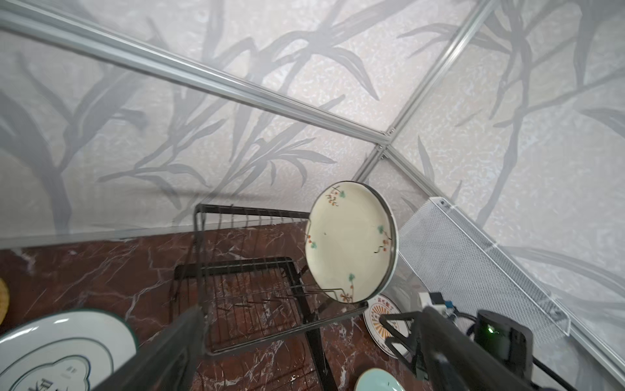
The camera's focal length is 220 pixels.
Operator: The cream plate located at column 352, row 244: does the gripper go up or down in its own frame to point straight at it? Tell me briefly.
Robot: Go down.
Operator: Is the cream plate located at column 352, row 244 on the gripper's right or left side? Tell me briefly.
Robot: That's right.
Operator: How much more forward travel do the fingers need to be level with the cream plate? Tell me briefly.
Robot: 0.247m forward.
